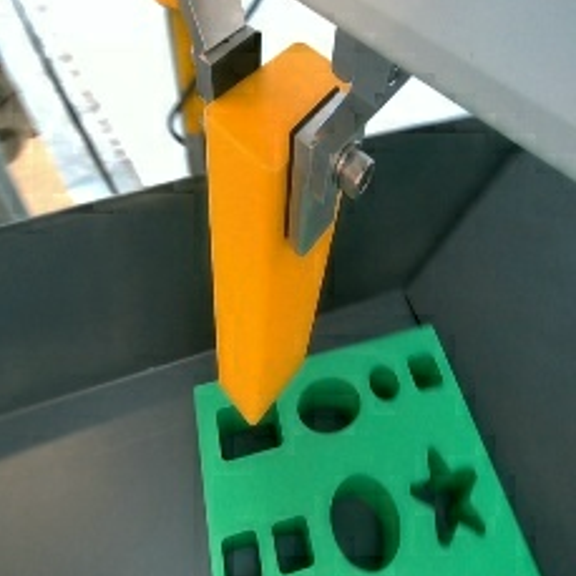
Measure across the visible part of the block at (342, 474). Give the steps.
Real size ≈ 23.1 cm
Endpoints: (203, 489), (489, 460)
Apparent size = √((489 - 203)² + (489 - 460)²) = 287 px
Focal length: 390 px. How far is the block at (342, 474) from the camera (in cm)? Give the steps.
Distance = focal length × real size / apparent size = 390 × 23.1 / 287 = 31.4 cm
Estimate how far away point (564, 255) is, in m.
0.34
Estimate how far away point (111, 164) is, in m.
0.42
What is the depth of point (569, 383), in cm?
32.3
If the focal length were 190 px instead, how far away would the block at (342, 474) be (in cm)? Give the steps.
Distance = focal length × real size / apparent size = 190 × 23.1 / 287 = 15.3 cm
